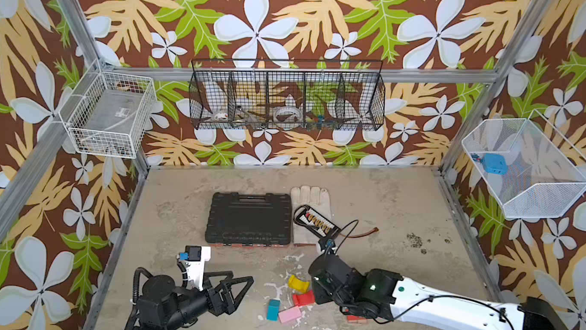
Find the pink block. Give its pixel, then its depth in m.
(292, 313), 0.867 m
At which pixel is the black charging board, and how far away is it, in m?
(328, 231), 1.013 m
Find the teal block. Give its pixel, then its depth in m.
(272, 314), 0.869 m
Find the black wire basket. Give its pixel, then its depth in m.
(231, 93), 0.980 m
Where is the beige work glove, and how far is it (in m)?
(319, 198), 1.114 m
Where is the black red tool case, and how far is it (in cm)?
(232, 219), 101.2 cm
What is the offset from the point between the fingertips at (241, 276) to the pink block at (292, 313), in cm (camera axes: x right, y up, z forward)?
12.1, -14.1, 15.0
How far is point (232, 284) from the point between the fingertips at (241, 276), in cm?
8.3
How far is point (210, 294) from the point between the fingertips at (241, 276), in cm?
10.8
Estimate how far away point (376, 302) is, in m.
0.541
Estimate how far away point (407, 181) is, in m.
1.203
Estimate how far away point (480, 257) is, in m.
1.031
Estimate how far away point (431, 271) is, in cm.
96.8
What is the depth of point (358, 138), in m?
1.167
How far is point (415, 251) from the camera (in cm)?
100.2
